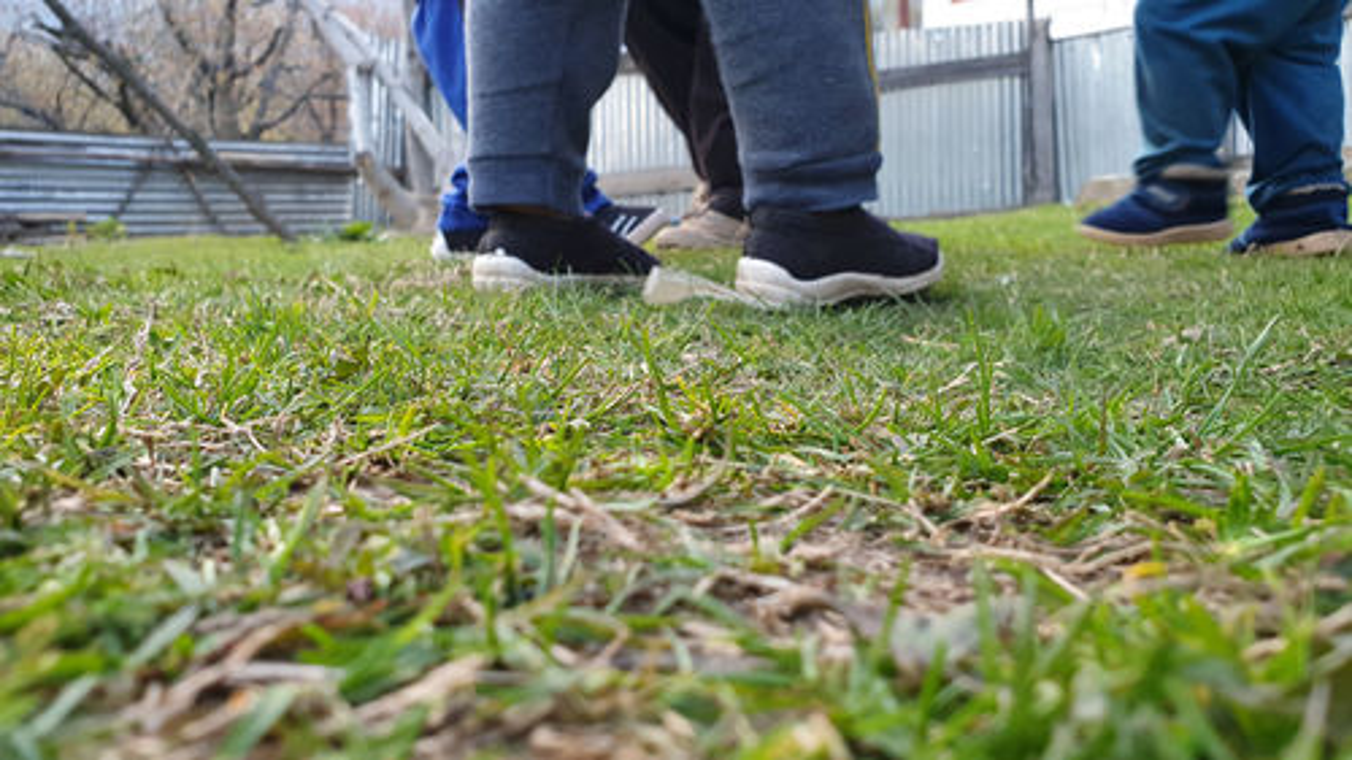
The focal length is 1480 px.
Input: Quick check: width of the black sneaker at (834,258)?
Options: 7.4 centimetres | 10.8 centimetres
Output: 7.4 centimetres
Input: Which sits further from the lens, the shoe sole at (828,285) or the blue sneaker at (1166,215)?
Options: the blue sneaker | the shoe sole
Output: the blue sneaker
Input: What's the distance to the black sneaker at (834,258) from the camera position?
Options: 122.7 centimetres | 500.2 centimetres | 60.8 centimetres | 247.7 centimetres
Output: 122.7 centimetres
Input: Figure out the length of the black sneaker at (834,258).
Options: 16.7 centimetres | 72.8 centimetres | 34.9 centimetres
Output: 16.7 centimetres
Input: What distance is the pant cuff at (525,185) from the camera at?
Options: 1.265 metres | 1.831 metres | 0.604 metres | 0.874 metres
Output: 1.265 metres
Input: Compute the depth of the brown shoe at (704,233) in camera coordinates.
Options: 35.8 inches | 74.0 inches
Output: 74.0 inches
